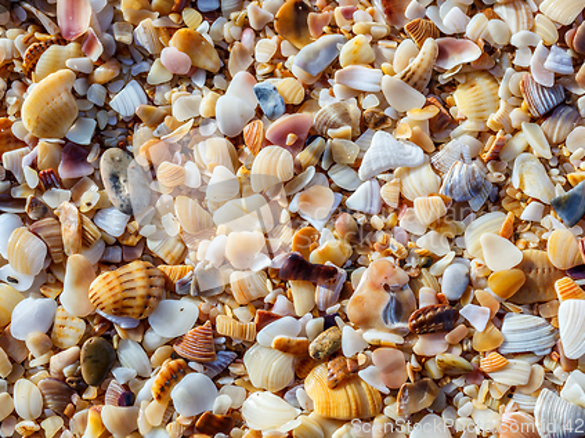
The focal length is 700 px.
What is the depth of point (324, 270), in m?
0.185
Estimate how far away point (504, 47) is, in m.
0.197
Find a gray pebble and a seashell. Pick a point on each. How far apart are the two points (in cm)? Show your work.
Gray pebble: at (125, 181), depth ≈ 19.7 cm
Seashell: at (129, 290), depth ≈ 18.6 cm
Offset across the image ≈ 3.0 cm
Depth offset = 19.7 − 18.6 = 1.1 cm
Total distance = √(offset across the image² + depth offset²) = √(3.0² + 1.1²) = 3.2 cm
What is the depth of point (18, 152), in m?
0.203
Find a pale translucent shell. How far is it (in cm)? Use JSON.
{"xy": [580, 325], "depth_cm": 17.5}
